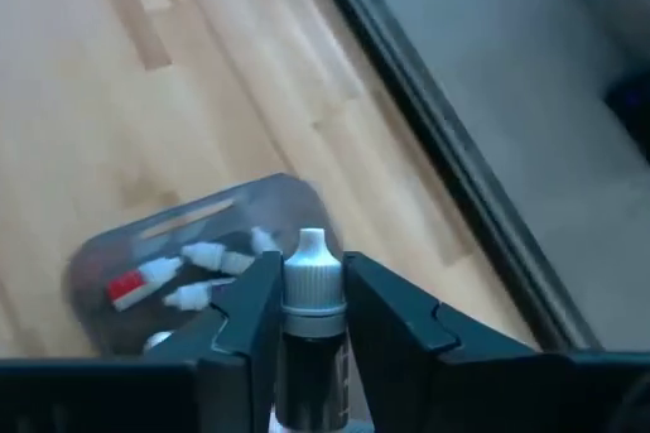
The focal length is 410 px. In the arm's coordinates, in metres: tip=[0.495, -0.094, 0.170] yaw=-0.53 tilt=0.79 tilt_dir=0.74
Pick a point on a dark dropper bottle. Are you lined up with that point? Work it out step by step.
Dark dropper bottle: at (308, 309)
Where the gripper would land, going straight down: (321, 274)
Offset right in the image ≈ -0.007 m
Offset up in the image ≈ -0.011 m
Image right, in the arm's axes = (cos(yaw), sin(yaw)) = (cos(-0.53), sin(-0.53)) = (0.863, -0.506)
Image up, in the arm's axes = (-sin(yaw), cos(yaw)) = (0.506, 0.863)
Move = offset right × image right + offset up × image up = -0.007 × (0.863, -0.506) + (-0.011) × (0.506, 0.863) = (-0.012, -0.006) m
Target = tip + move = (0.495, -0.094) + (-0.012, -0.006) = (0.483, -0.100) m
Length of the move = √((-0.012)² + (-0.006)²) = 0.013 m
Lined up (within 0.02 m)? 0.013 < 0.02, so yes
